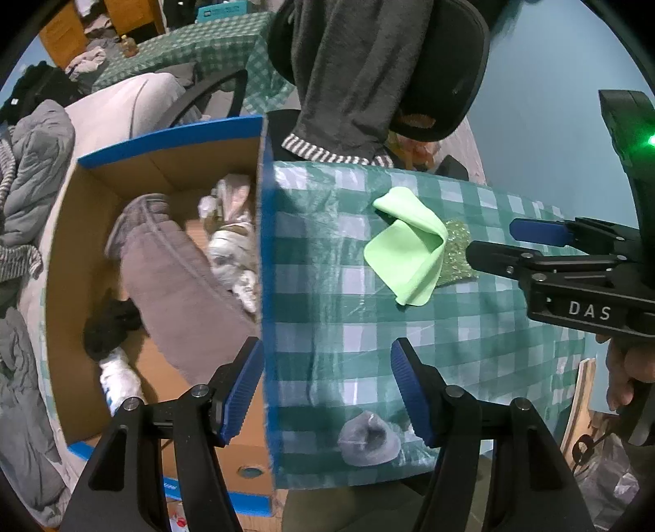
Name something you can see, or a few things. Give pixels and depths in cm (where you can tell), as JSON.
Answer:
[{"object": "brown-grey garment", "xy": [179, 286], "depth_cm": 20.2}, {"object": "dark grey striped-cuff garment", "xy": [356, 82], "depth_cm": 40.3}, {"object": "light green cloth", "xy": [409, 249], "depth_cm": 25.9}, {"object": "grey sock", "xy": [368, 440], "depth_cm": 19.5}, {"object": "green checked tablecloth", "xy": [348, 295], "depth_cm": 25.9}, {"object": "blue-edged cardboard box", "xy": [266, 246]}]

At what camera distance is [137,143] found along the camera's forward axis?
0.513ft

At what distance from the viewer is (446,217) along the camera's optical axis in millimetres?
288

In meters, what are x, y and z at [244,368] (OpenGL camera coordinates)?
(-0.032, -0.036, -0.089)

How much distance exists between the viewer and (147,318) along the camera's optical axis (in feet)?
0.627

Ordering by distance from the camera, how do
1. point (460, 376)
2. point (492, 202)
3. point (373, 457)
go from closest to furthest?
point (373, 457) < point (460, 376) < point (492, 202)

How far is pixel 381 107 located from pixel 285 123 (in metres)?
0.249

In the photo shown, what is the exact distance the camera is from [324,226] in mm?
269

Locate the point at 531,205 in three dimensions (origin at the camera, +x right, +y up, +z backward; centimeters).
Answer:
(35.6, 12.2, -31.3)

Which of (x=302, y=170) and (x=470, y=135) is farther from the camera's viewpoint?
(x=470, y=135)

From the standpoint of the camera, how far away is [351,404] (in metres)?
0.240

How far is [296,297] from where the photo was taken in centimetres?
25.4

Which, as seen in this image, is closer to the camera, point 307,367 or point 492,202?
point 307,367

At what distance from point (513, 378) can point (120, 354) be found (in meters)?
0.502

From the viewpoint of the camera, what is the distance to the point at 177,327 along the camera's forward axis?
0.645 feet

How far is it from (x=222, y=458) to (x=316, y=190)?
0.308 metres

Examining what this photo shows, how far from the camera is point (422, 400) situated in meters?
0.074

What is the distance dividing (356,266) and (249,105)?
4.290ft
